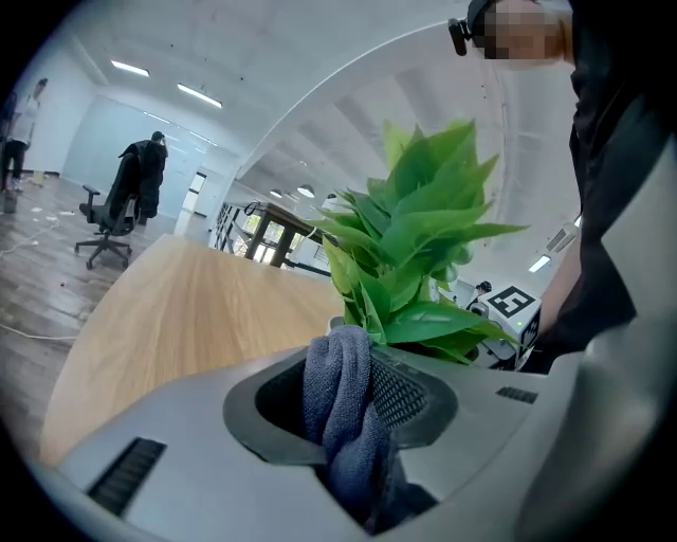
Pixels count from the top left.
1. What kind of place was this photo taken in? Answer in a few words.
A large indoor workspace
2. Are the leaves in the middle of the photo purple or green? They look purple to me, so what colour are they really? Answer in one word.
Green
3. Which lies at a shorter distance from the camera: the spot at x=248, y=282 or the spot at x=324, y=167?
Pretty sure it's the spot at x=248, y=282.
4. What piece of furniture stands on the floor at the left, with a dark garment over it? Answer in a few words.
An office chair
5. Does the bunched grey cloth at pixel x=344, y=401 or the spot at x=251, y=285 sit farther from the camera?
The spot at x=251, y=285, it's more distant.
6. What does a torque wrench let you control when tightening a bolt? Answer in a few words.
How much torque is applied
